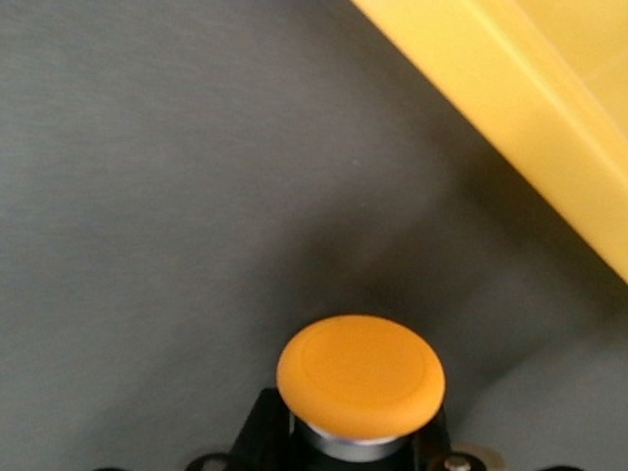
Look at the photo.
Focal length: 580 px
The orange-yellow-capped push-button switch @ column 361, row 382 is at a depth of 13 cm.
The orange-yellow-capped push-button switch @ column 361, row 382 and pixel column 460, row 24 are 8 cm apart.
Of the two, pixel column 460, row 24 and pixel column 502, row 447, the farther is pixel column 502, row 447.
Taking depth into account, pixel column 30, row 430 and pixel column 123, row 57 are 11 cm apart.
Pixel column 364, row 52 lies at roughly 13 cm from the camera.
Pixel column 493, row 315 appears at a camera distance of 16 cm.
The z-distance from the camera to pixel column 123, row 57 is 13 cm.
